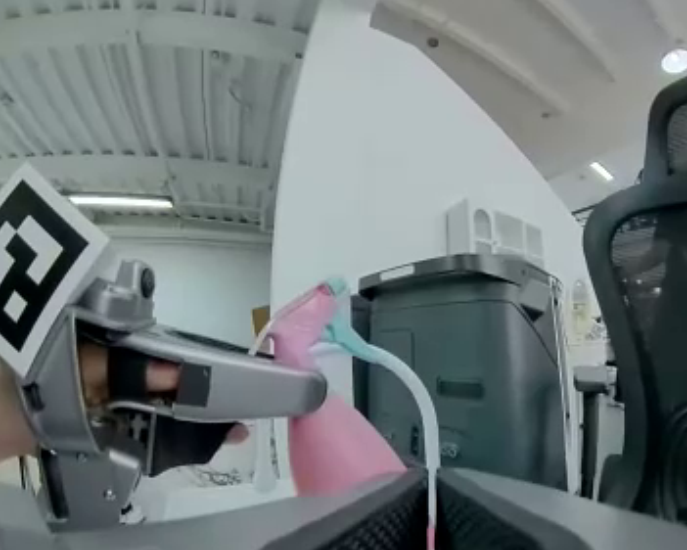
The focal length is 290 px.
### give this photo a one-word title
workshop

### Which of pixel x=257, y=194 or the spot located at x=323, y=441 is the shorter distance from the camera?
the spot located at x=323, y=441

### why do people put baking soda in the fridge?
it helps soak up bad smells.

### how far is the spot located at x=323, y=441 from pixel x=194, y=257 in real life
393 cm

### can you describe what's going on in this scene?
a hand wearing a grey gripper device with a black and white marker on it reaches in from the left, next to a pink object with light teal parts. behind that there's a big dark bin against a white wall, with a black mesh office chair on the right. the room has a high white ceiling with beams and a few bright lights.

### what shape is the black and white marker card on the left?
square, tilted on its corner

